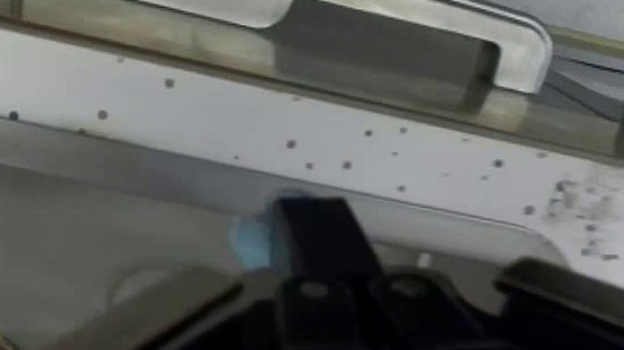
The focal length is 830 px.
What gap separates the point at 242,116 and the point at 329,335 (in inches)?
5.77

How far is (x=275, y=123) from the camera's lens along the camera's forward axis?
0.255 m

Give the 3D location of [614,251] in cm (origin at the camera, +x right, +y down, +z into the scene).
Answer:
(9.3, 2.4, 27.8)

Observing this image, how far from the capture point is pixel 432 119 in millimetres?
266

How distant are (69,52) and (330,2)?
162 mm

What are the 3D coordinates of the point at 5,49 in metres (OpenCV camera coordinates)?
(-0.091, -0.038, 0.236)

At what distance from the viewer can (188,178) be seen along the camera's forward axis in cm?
25.7

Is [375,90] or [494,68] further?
[494,68]

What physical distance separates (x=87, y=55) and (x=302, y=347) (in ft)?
0.523

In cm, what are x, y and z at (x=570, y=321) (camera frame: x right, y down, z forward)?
(3.5, 2.0, 12.4)

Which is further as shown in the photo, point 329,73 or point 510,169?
point 329,73

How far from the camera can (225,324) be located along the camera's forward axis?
11.7cm

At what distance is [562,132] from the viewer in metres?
0.300

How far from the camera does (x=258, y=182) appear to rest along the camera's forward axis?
0.853ft

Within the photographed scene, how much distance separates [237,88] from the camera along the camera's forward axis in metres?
0.249

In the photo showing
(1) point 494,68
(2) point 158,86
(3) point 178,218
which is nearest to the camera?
(2) point 158,86

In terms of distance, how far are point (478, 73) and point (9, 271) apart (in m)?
0.224

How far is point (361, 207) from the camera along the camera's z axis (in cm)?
26.5

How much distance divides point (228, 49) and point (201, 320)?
0.632 feet

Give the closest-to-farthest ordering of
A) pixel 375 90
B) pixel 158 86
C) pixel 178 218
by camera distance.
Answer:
1. pixel 158 86
2. pixel 375 90
3. pixel 178 218

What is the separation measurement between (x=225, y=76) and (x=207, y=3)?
123 mm

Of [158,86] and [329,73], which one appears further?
[329,73]

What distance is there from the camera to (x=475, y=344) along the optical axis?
11.0 centimetres
